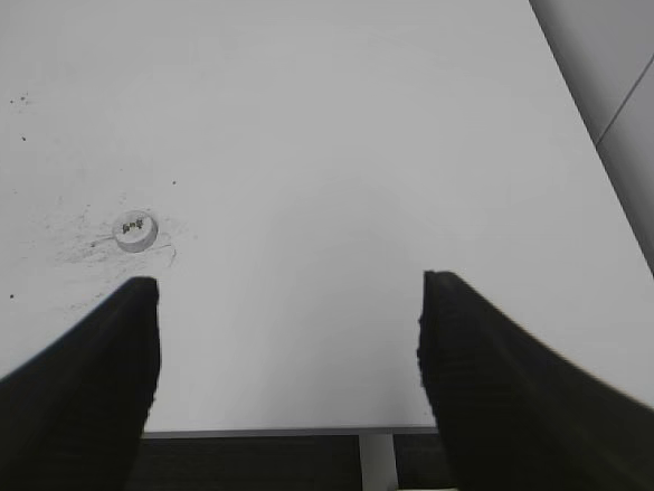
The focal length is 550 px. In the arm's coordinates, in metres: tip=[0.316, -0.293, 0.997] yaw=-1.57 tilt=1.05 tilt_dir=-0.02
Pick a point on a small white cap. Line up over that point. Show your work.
Small white cap: at (136, 230)
Where the gripper would land: (272, 489)
Offset right in the picture ≈ -0.101 m
Offset up in the picture ≈ 0.169 m
Picture right, in the arm's axes = (cos(yaw), sin(yaw)) = (cos(-1.57), sin(-1.57)) = (0.001, -1.000)
Picture up, in the arm's axes = (-sin(yaw), cos(yaw)) = (1.000, 0.001)
Move = offset right × picture right + offset up × picture up = -0.101 × (0.001, -1.000) + 0.169 × (1.000, 0.001) = (0.169, 0.101) m
Target = tip + move = (0.316, -0.293) + (0.169, 0.101) = (0.485, -0.192) m
Length of the move = √(0.169² + 0.101²) = 0.197 m
Lined up already (within 0.02 m)? 0.197 ≥ 0.02, so no
